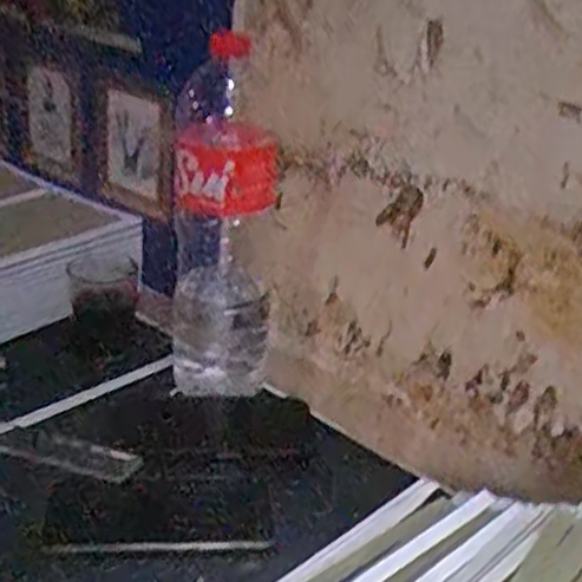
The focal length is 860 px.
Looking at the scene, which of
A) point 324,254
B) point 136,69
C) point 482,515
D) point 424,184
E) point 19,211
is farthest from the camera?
point 19,211

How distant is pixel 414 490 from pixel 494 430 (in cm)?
9.4

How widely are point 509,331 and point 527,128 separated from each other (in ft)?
0.526

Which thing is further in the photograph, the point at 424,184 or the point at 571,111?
the point at 424,184

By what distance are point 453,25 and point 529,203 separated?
146 mm

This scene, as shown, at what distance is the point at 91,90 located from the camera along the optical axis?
0.883 metres

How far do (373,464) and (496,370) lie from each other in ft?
0.499

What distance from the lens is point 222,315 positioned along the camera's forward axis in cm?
74.5

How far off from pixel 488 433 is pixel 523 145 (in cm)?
24.1

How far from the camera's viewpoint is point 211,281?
2.479ft

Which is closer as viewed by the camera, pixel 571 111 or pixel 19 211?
pixel 571 111

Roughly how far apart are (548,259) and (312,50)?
10.43 inches

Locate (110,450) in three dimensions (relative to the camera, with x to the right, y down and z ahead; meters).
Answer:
(-0.145, 0.128, 0.681)

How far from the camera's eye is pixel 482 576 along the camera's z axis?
1.785ft

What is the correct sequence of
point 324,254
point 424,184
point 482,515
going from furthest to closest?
point 324,254, point 424,184, point 482,515

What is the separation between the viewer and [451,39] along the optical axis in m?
0.673

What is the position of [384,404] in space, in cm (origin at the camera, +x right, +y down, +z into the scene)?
(8.6, 10.4, 79.1)

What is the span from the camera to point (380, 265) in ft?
2.506

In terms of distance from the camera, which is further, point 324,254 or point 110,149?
point 110,149

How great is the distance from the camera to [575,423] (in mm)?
681

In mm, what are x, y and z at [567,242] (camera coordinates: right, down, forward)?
(205, -36, 652)

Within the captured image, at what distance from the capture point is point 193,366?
0.787 metres

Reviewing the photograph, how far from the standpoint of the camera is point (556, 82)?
630 millimetres
